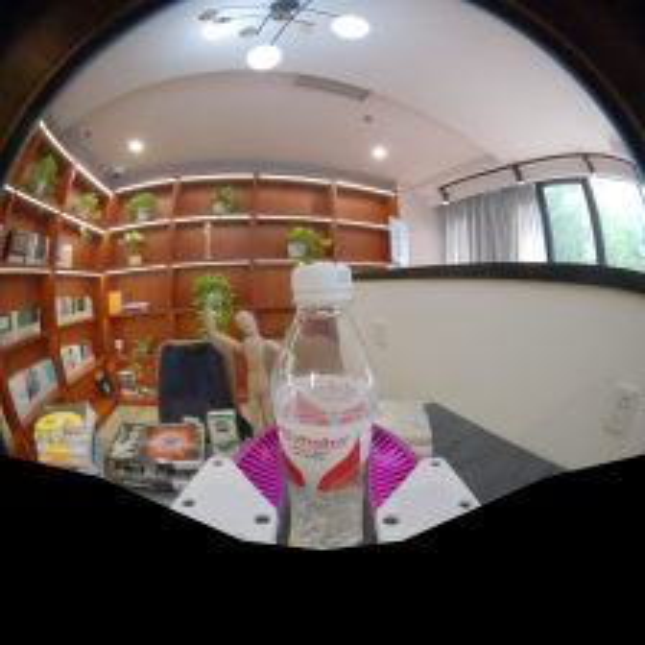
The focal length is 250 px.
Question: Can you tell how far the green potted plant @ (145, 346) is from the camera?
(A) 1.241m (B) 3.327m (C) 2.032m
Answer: (C) 2.032m

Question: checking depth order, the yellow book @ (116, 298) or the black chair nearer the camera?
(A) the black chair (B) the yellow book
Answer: (A) the black chair

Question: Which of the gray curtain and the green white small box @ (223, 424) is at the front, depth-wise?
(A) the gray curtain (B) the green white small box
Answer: (B) the green white small box

